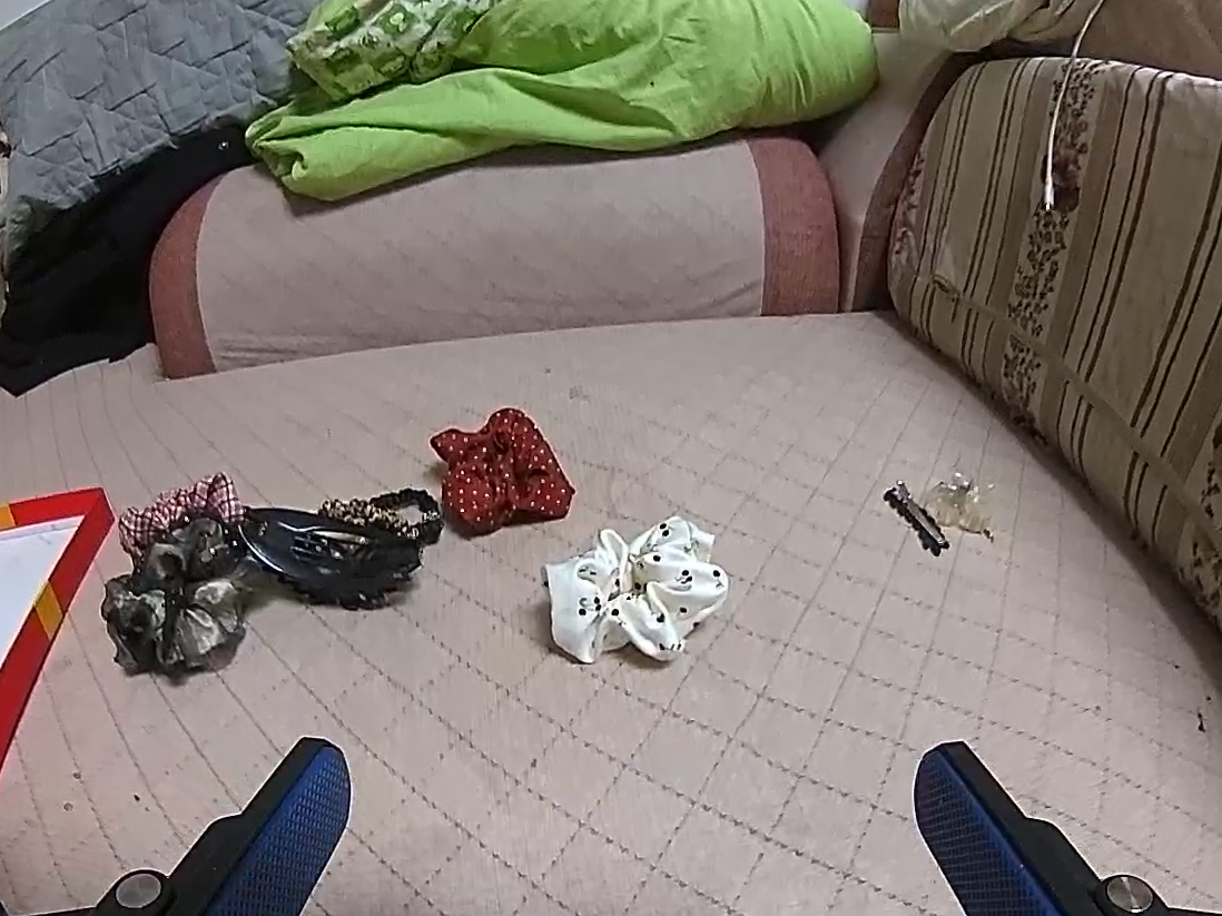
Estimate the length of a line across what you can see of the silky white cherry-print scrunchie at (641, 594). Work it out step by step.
Real size ≈ 8.4 cm
Opposite edges: (551, 610), (727, 578)
Size in the image = √((727 - 551)² + (610 - 578)²) = 179 px
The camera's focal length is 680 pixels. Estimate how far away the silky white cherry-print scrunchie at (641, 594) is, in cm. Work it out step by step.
Depth = focal length · real size / size in the image = 680 · 8.4 / 179 = 31.9 cm
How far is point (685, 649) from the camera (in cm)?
33.4
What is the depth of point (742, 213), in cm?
66.5
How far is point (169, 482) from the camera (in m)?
0.455
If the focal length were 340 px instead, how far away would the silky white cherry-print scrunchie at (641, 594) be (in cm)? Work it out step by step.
Depth = focal length · real size / size in the image = 340 · 8.4 / 179 = 16.0 cm
